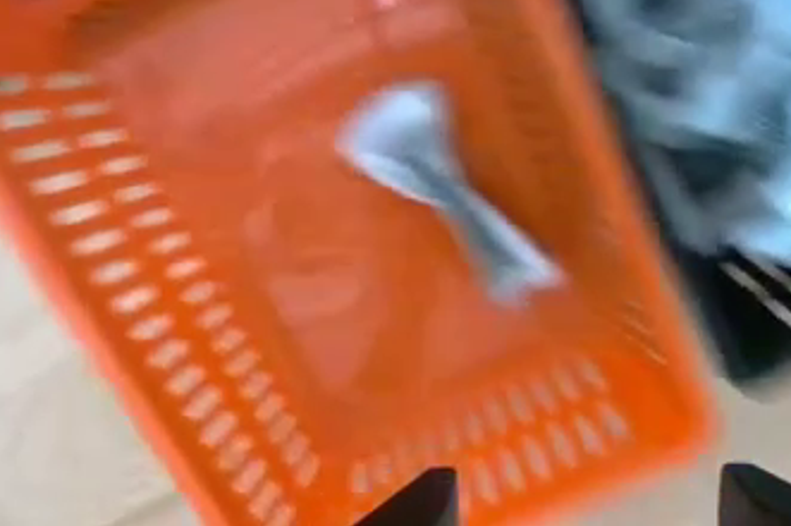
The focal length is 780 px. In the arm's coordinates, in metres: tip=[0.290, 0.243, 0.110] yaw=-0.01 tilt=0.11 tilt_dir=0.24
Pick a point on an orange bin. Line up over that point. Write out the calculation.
Orange bin: at (137, 60)
Going straight down, the gripper lands at: (508, 303)
Offset right in the picture ≈ -0.089 m
Offset up in the picture ≈ 0.063 m
Picture right, in the arm's axes = (cos(yaw), sin(yaw)) = (cos(-0.01), sin(-0.01)) = (1.000, -0.010)
Picture up, in the arm's axes = (-sin(yaw), cos(yaw)) = (0.010, 1.000)
Move = offset right · picture right + offset up · picture up = -0.089 · (1.000, -0.010) + 0.063 · (0.010, 1.000) = (-0.088, 0.064) m
Goal = tip + move = (0.290, 0.243) + (-0.088, 0.064) = (0.202, 0.307) m
Length of the move = √((-0.088)² + 0.064²) = 0.109 m
Lined up before the move (within 0.02 m)? 0.109 ≥ 0.02, so no
